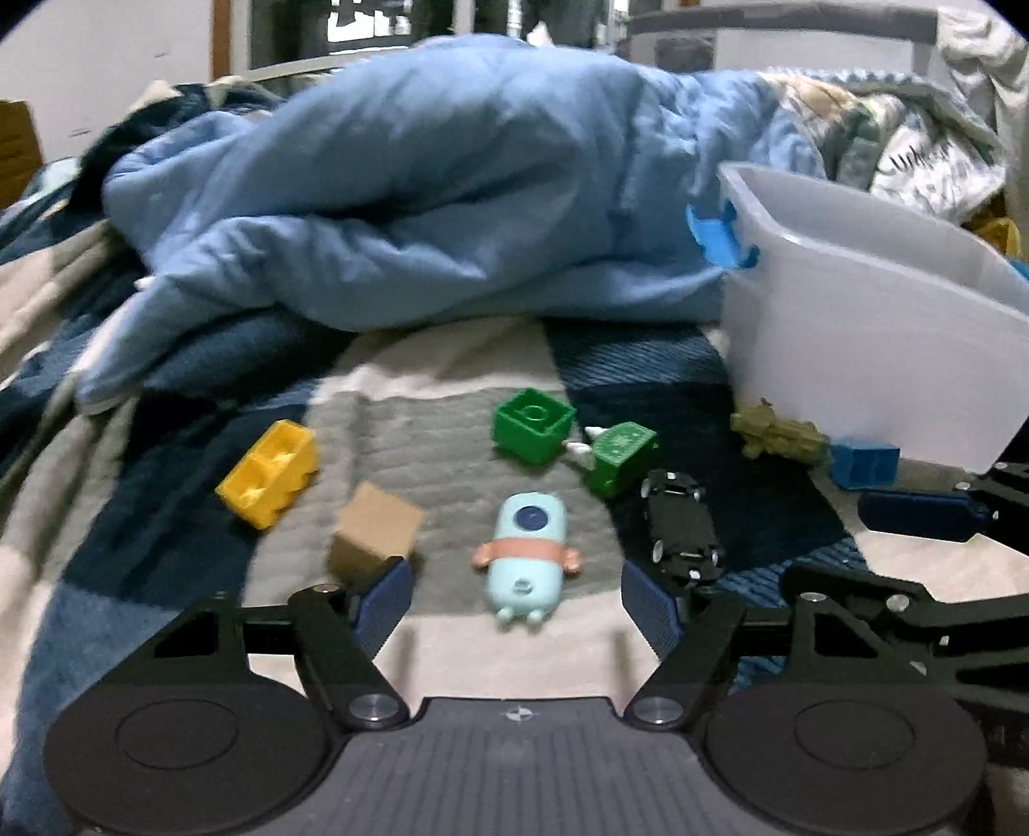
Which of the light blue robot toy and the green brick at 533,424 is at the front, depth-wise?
the light blue robot toy

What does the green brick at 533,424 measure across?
0.037 m

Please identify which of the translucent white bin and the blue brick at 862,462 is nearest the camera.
the translucent white bin

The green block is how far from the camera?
0.216 m

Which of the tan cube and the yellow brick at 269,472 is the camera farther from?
the yellow brick

